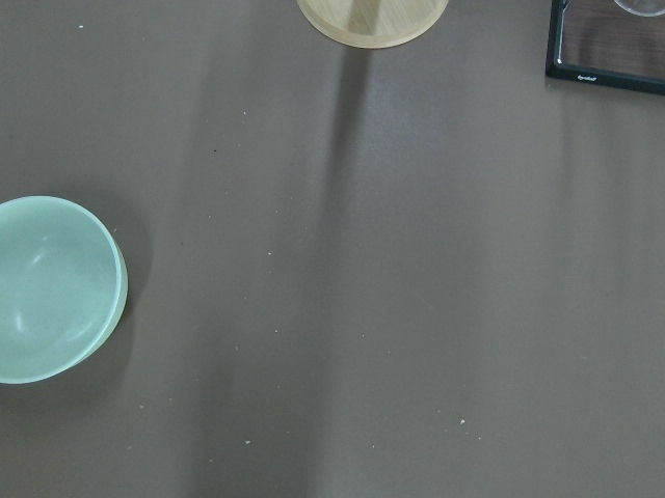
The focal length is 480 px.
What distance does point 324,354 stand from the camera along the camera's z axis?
1.263 feet

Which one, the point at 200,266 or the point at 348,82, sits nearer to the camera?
the point at 200,266

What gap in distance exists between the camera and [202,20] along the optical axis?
45.1cm

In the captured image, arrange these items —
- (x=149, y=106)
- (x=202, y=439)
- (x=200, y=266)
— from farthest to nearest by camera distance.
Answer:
1. (x=149, y=106)
2. (x=200, y=266)
3. (x=202, y=439)

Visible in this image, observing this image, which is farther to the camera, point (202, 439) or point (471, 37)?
point (471, 37)

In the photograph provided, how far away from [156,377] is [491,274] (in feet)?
0.93

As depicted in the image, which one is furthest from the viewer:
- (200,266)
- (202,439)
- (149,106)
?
(149,106)

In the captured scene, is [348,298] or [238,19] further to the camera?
[238,19]

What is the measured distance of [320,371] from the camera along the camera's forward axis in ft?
1.25

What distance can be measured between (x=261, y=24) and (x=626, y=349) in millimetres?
424

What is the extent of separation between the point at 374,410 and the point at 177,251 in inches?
8.16

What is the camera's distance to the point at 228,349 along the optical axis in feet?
1.27

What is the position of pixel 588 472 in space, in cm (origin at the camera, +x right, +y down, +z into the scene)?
(19.4, 17.2, 36.4)

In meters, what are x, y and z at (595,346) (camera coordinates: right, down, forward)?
(0.210, 0.079, 0.384)

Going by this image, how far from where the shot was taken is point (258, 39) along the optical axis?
446mm

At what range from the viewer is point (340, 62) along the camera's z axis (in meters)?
0.44

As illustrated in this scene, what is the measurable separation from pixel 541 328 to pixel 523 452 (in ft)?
0.32

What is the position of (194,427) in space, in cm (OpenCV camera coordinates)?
(-10.8, 14.1, 37.4)

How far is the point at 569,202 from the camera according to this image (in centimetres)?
40.9

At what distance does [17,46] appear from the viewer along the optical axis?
447 millimetres

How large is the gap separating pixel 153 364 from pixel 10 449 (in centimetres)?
12.5

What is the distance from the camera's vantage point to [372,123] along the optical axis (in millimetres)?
426

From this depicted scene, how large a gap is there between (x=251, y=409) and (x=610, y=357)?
0.942 feet
